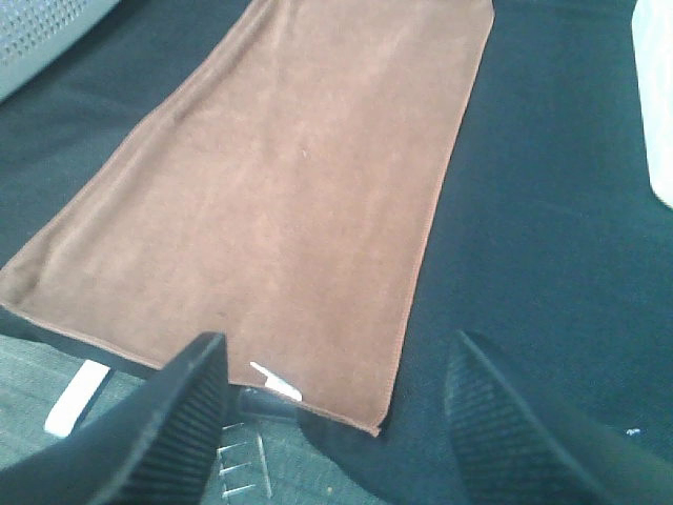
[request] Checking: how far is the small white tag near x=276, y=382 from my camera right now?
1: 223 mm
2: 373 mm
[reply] 2: 373 mm
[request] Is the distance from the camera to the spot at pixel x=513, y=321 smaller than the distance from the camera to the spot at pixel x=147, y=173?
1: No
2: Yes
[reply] 2: Yes
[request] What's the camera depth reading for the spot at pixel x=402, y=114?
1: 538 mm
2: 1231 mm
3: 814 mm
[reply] 1: 538 mm
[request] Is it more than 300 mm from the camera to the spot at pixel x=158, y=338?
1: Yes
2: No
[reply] 1: Yes
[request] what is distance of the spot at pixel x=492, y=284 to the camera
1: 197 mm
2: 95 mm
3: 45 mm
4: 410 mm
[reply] 4: 410 mm
